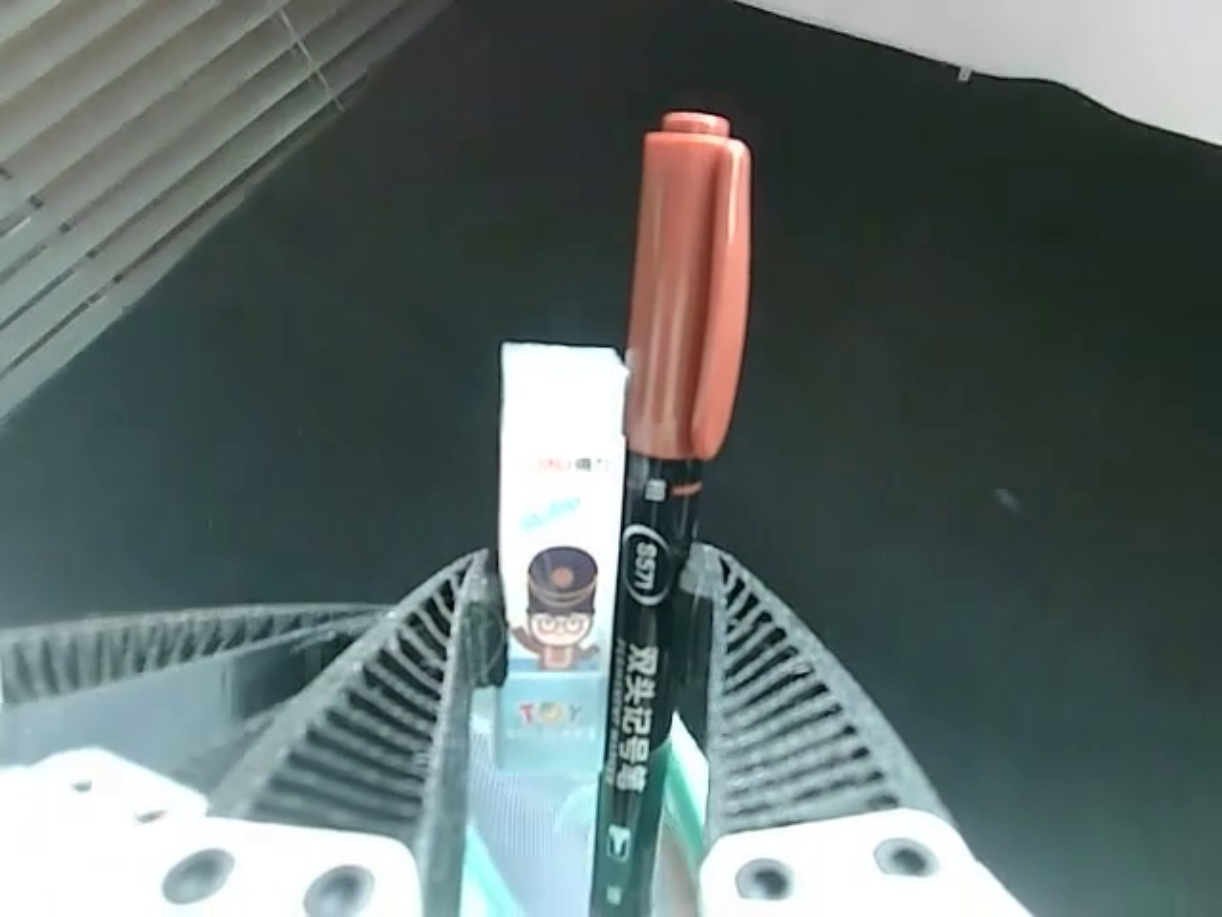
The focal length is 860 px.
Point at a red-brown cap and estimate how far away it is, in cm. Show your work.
Pixel: (694, 230)
Opposite edges: (634, 282), (747, 291)
Apparent span = √((747 − 634)² + (291 − 282)²) = 113 px
Physical span ≈ 1.5 cm
Depth = focal length × physical span ÷ apparent span = 860 × 1.5 ÷ 113 = 11.4 cm
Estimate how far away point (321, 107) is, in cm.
69.0
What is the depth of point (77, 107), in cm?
58.1
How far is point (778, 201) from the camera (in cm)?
50.2
